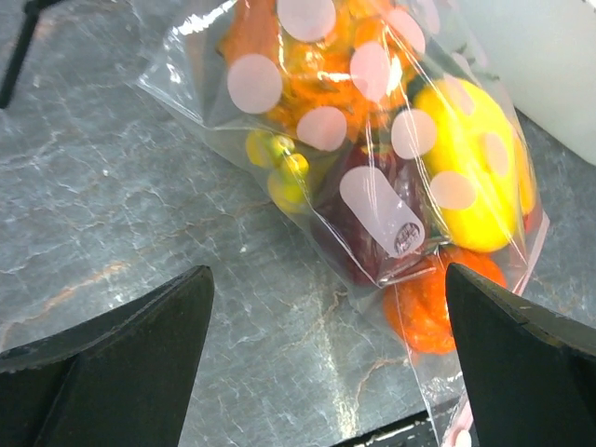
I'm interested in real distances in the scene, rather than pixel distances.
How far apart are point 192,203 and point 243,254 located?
5.2 centimetres

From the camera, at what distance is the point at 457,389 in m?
0.332

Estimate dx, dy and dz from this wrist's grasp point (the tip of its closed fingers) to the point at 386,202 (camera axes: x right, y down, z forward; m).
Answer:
(0.036, -0.030, 0.062)

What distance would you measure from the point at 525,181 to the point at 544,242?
16.4 centimetres

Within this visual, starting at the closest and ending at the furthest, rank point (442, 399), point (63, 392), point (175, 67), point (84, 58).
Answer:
point (63, 392)
point (175, 67)
point (84, 58)
point (442, 399)

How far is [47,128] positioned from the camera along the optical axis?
279 millimetres

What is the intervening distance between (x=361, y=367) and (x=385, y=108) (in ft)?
0.676

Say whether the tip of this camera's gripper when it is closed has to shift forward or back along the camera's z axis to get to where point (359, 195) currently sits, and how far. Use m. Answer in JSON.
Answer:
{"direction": "forward", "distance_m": 0.059}

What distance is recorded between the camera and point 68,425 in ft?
0.234

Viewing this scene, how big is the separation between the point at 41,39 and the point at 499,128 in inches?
11.84

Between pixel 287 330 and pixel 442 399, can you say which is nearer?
pixel 287 330

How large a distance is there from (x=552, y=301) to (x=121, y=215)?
38.3 centimetres

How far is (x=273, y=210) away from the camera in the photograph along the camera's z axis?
30.9cm

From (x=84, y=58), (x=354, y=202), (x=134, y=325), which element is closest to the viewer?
(x=134, y=325)

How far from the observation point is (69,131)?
0.281m

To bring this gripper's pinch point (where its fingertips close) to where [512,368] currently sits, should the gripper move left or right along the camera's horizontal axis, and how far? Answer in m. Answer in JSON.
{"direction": "right", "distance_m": 0.039}

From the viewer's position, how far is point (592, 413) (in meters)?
0.061

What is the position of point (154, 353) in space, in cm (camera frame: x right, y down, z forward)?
(-3.6, 3.2, 10.3)

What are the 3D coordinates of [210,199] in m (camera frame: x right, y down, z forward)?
(-0.062, -0.017, 0.299)

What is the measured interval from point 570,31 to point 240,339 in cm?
30.8

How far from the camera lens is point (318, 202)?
21.7 centimetres

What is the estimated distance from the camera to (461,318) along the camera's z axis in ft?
0.416

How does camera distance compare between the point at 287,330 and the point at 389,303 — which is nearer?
the point at 389,303

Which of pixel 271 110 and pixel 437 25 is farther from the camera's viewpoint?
pixel 437 25

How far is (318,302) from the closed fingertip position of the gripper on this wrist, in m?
0.168

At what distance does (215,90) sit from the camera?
188 millimetres

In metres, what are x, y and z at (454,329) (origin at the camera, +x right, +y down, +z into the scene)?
(0.054, 0.036, 0.134)
